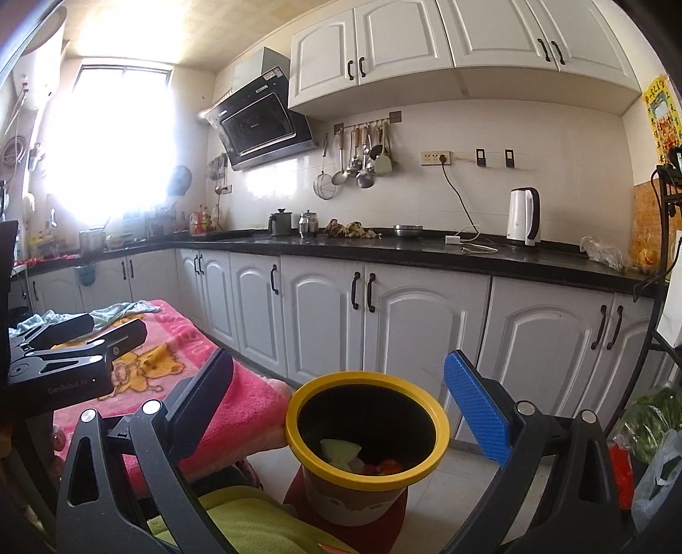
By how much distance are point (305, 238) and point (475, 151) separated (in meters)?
0.93

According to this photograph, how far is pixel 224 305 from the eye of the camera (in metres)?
1.41

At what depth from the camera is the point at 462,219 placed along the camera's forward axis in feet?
3.68

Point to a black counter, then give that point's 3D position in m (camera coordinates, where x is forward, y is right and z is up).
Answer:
(426, 252), at (0.690, 0.242, 0.078)

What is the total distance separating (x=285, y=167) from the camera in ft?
5.58

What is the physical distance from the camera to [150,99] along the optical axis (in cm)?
162.5

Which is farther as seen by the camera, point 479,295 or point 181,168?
point 181,168

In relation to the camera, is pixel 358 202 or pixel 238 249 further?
pixel 358 202

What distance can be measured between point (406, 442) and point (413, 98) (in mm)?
1412

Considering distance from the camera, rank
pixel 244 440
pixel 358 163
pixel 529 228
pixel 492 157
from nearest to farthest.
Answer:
pixel 244 440 → pixel 529 228 → pixel 492 157 → pixel 358 163

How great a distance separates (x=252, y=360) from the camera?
139.7cm

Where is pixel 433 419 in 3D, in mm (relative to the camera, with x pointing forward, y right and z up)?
(393, 167, -246)

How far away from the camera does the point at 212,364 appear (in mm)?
103

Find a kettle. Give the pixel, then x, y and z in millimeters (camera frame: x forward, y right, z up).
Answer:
(523, 217), at (797, 706, 239)

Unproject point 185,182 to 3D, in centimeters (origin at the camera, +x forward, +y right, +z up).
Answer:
(214.4, -152.1, 97.0)

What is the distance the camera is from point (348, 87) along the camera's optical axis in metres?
0.98

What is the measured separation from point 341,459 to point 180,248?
1.81m

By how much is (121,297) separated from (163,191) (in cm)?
115.6

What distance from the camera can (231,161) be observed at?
1.89 m
